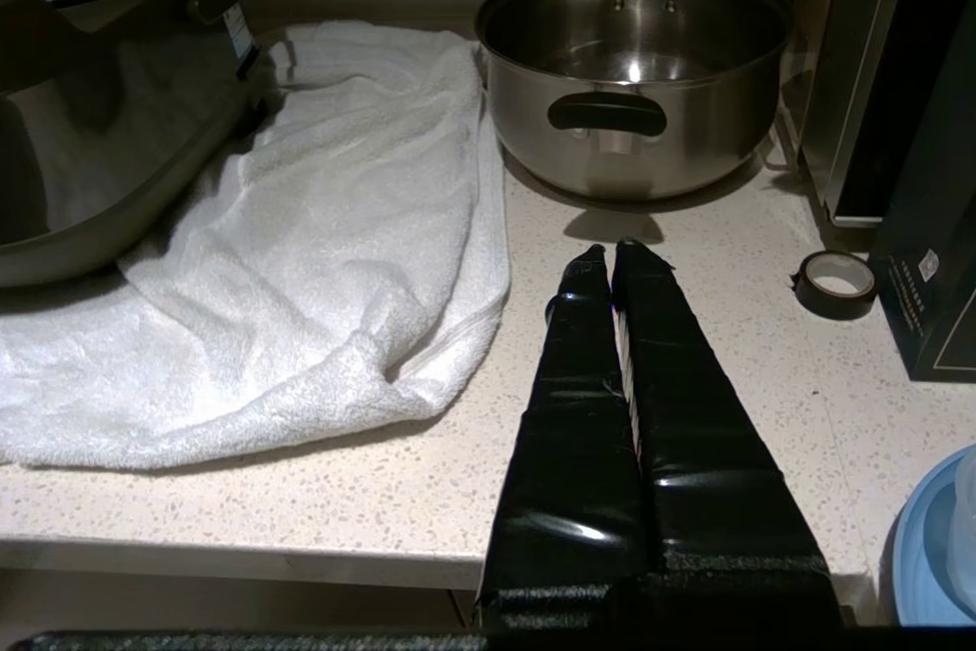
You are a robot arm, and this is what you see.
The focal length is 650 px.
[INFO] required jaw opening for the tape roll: 5 cm
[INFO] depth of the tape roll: 45 cm
